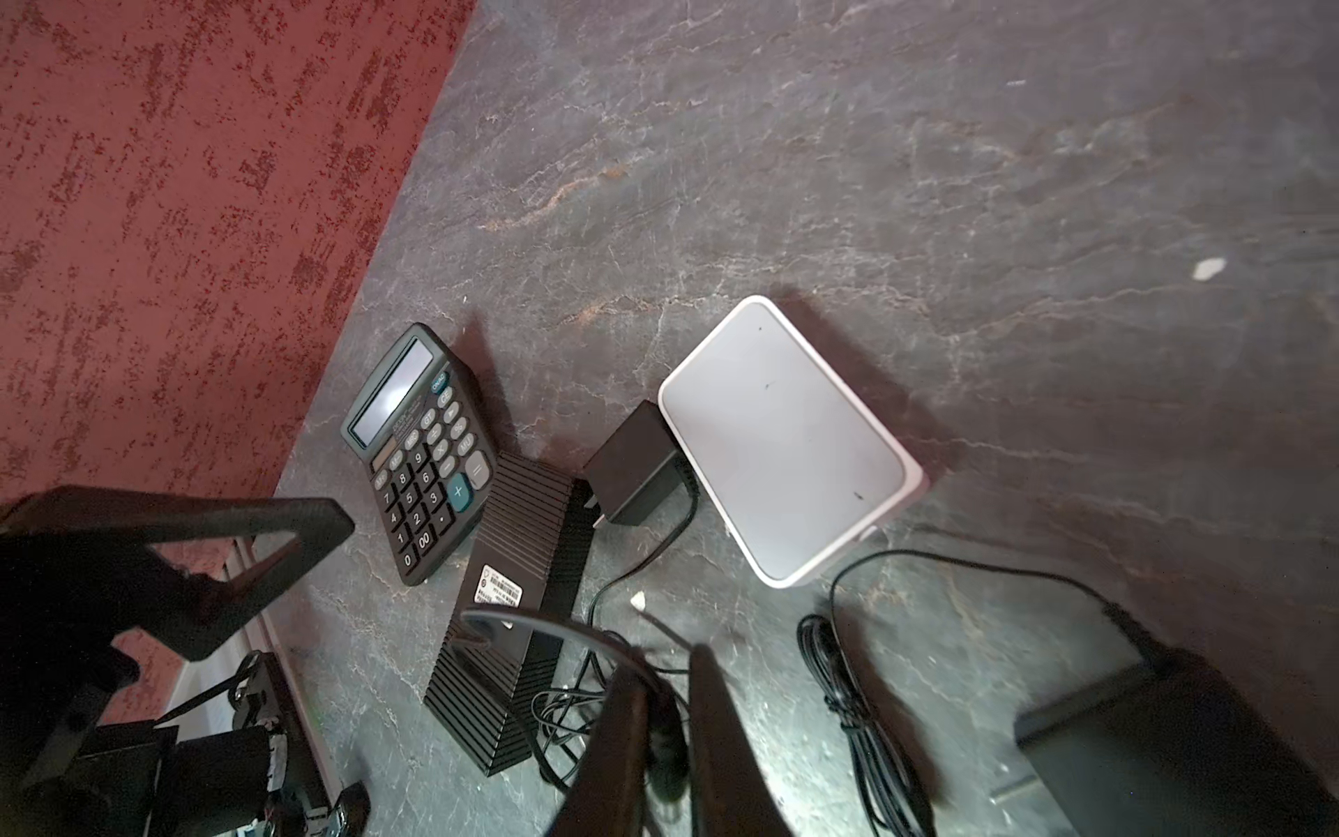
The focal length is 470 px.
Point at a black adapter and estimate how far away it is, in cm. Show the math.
Pixel: (634, 469)
Opposite edges: (599, 503), (671, 433)
Size in pixels = √((671 - 599)² + (503 - 433)²) = 100 px
Actual size ≈ 4.9 cm
Depth = focal length × actual size / size in pixels = 470 × 4.9 / 100 = 23.0 cm
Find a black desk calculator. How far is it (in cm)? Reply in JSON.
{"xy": [415, 431], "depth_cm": 34.6}
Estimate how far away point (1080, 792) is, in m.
0.119
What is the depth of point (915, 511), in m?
0.177
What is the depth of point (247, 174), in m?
0.499
